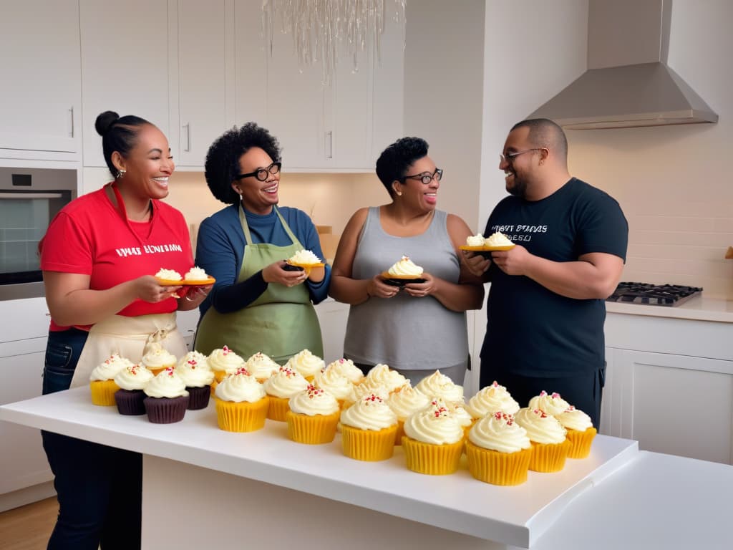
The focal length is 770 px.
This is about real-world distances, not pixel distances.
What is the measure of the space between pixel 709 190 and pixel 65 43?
126 inches

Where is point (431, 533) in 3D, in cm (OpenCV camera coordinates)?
(12, 48, 143)

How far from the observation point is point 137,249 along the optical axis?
2164 mm

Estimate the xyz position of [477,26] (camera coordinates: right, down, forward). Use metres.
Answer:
(0.66, -1.47, 4.54)

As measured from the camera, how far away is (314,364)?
1.97 metres

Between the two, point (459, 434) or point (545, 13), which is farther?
point (545, 13)

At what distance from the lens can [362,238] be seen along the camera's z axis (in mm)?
2527

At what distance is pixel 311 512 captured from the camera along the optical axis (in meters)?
1.57

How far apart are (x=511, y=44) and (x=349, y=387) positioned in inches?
129

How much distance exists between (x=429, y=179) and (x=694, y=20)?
2.31 meters

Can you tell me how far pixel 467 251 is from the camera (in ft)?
7.57

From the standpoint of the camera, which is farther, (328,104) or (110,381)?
(328,104)

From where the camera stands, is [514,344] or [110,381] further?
[514,344]

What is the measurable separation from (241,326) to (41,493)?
1.74 m

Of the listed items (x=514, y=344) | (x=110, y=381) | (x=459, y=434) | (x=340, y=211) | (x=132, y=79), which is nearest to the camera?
(x=459, y=434)

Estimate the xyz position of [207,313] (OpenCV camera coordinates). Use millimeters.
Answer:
(-522, 126, 2520)

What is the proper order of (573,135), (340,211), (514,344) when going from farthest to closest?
(340,211), (573,135), (514,344)

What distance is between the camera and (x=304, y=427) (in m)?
1.62

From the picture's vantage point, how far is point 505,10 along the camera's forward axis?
14.8 ft

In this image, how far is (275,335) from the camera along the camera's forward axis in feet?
7.84

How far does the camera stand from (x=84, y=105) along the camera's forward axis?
11.4ft

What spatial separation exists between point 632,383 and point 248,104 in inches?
97.6

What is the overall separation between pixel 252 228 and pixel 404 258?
515 millimetres
